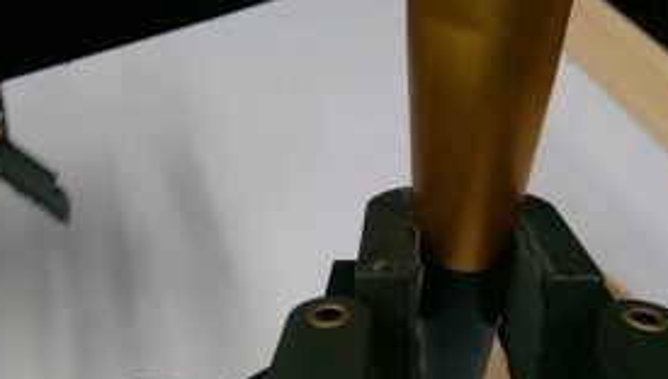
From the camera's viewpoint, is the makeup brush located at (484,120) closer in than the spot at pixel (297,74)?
yes

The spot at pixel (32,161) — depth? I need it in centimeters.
Close to 26.2 centimeters.

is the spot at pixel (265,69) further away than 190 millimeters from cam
yes

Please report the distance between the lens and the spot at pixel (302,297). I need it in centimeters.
About 31.6 centimeters.

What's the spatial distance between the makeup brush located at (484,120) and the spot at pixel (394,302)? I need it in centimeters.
It's about 2.7 centimeters.

